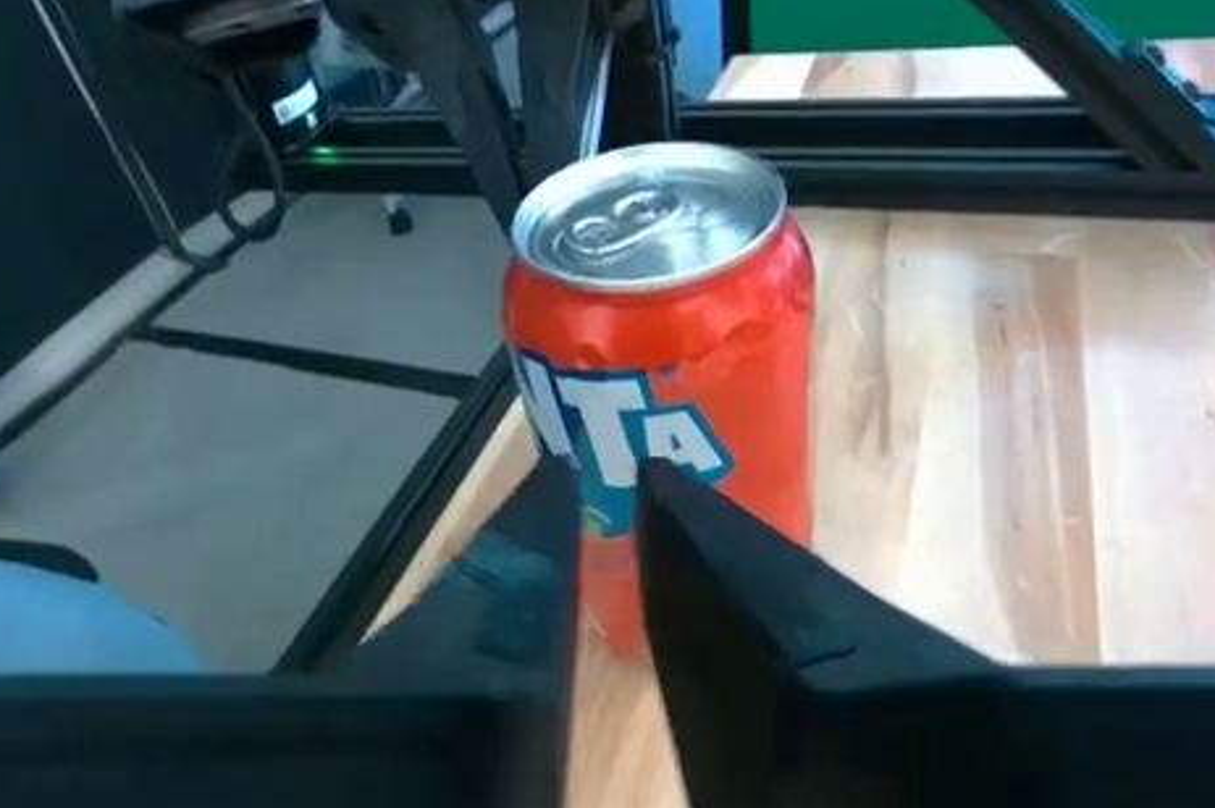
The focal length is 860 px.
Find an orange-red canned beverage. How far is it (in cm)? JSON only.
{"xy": [659, 279], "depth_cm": 15.2}
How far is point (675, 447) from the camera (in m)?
0.165
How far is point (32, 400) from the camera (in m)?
1.907
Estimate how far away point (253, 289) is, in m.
2.165
